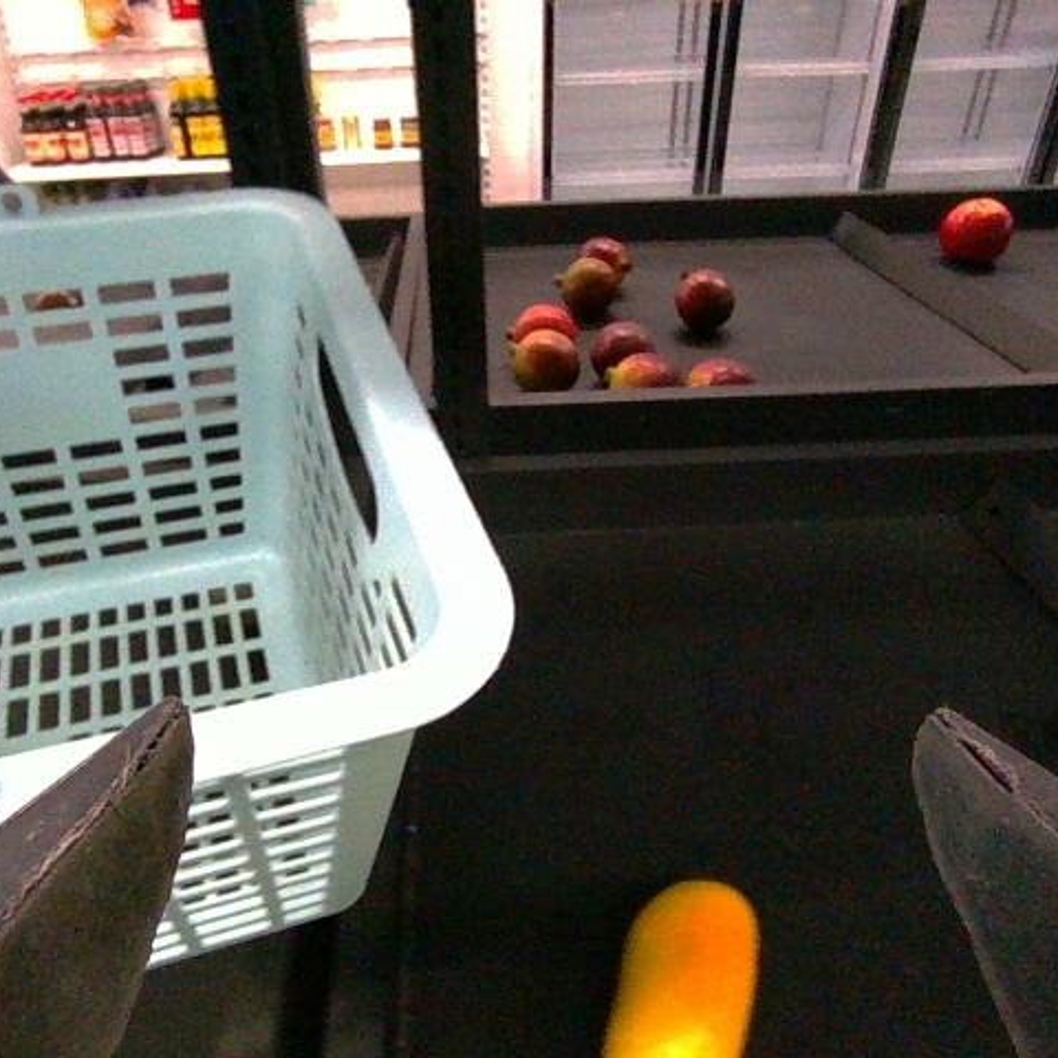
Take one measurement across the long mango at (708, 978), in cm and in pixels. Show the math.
Real size ≈ 6.5 cm
Edges: (621, 961), (758, 988)
Size in the image = √((758 - 621)² + (988 - 961)²) = 140 px
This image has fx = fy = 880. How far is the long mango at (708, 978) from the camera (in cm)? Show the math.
Depth = focal length × real size / size in the image = 880 × 6.5 / 140 = 40.9 cm
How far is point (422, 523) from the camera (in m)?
0.237
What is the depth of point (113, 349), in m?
0.391
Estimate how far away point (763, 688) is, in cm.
64.8
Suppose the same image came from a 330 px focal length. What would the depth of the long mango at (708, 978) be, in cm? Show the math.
Depth = focal length × real size / size in the image = 330 × 6.5 / 140 = 15.3 cm
